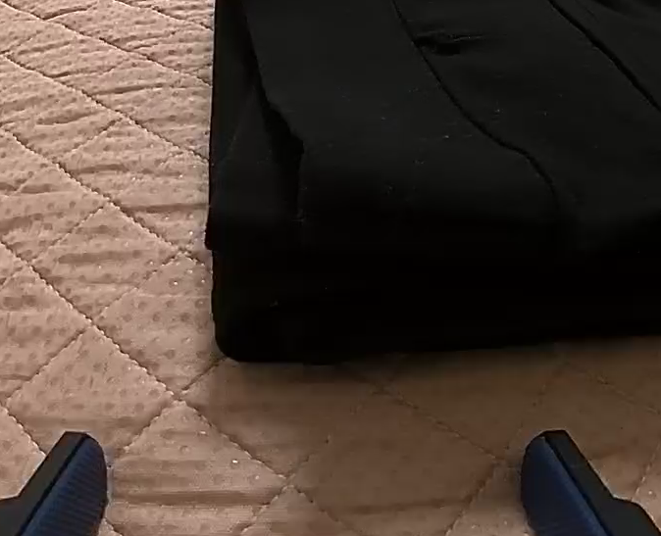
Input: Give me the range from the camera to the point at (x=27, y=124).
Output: Roughly 186mm.
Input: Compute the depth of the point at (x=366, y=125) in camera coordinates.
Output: Looks like 124mm.
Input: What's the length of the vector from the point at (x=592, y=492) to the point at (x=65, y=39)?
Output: 245mm
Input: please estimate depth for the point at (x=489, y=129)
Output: Approximately 135mm.
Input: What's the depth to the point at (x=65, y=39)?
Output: 224mm from the camera.
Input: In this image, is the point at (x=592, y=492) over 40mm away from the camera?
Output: yes
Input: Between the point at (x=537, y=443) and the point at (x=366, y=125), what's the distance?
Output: Somewhere around 73mm.
